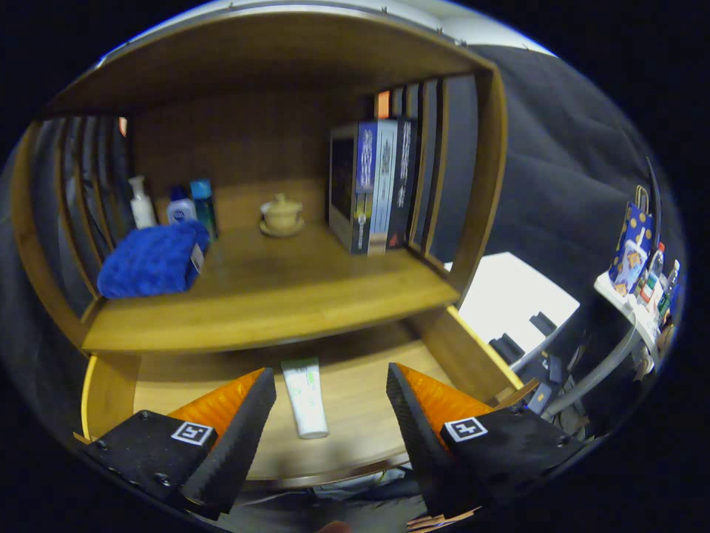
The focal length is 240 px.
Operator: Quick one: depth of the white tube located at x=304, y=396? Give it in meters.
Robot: 0.275
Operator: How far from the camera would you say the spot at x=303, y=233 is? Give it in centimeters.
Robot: 50.3
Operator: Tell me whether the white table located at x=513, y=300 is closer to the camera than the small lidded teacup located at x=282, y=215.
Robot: nope
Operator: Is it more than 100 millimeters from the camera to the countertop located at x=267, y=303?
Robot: yep
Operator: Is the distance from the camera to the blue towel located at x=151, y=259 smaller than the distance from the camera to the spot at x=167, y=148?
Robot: yep
